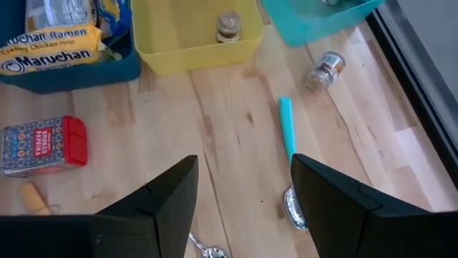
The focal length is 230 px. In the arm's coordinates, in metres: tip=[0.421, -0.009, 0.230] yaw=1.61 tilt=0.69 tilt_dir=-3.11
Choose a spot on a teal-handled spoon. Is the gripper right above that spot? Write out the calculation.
Teal-handled spoon: pixel (286, 136)
Going straight down, the gripper lands at: (234, 194)
Gap right in the image ~ 0.079 m
Gap up in the image ~ 0.085 m
Image right, in the arm's axes = (cos(yaw), sin(yaw)) = (cos(1.61), sin(1.61)) = (-0.039, 0.999)
Image up, in the arm's axes = (-sin(yaw), cos(yaw)) = (-0.999, -0.039)
Move = gap right * image right + gap up * image up = 0.079 * (-0.039, 0.999) + 0.085 * (-0.999, -0.039) = (-0.088, 0.076) m
Target = tip + move = (0.421, -0.009) + (-0.088, 0.076) = (0.333, 0.067) m
Length of the move = sqrt((-0.088)**2 + 0.076**2) = 0.116 m
Lined up (within 0.02 m)? 0.116 >= 0.02, so no
